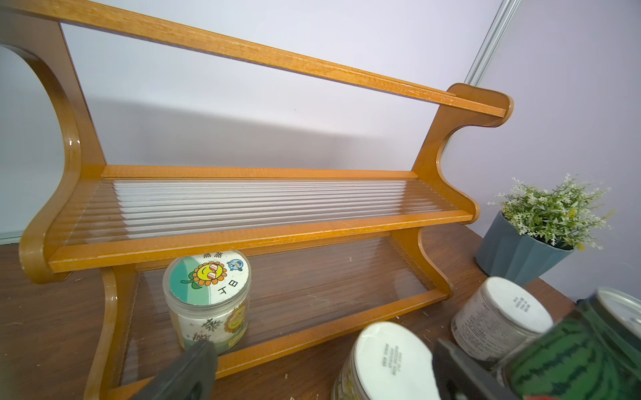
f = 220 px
Input: Answer this for the image: the spot at (531, 339) closer to the camera than the spot at (165, 100)?
Output: yes
Input: Work out how far the spot at (332, 205) is from the spot at (211, 148). Answer in a sentence.
Output: The distance from the spot at (332, 205) to the spot at (211, 148) is 0.285 meters.
Input: Measure the spot at (531, 339) to the spot at (207, 114), straight line. Answer in a sentence.
Output: The Euclidean distance from the spot at (531, 339) to the spot at (207, 114) measures 0.573 meters.
Input: How far into the scene is the spot at (211, 148), counting from the camera? Answer in a sentence.
Output: The camera depth at the spot at (211, 148) is 0.430 meters.
Input: Depth comparison between the spot at (356, 208) and the spot at (207, 114): which is farther? Answer in a sentence.
Output: Between the spot at (356, 208) and the spot at (207, 114), the object deeper in the scene is the spot at (207, 114).
Input: Give me the depth of the spot at (332, 205). Answer in a sentence.
Output: The camera sees the spot at (332, 205) at a depth of 0.295 meters.
Input: Can you tell how far the spot at (515, 213) is from the camera? Answer in a sentence.
Output: The spot at (515, 213) sits 0.449 meters from the camera.
Input: What's the 3D distance the spot at (356, 208) to the spot at (165, 100)? Answer in a sentence.
Output: The real-world distance between the spot at (356, 208) and the spot at (165, 100) is approximately 0.344 meters.
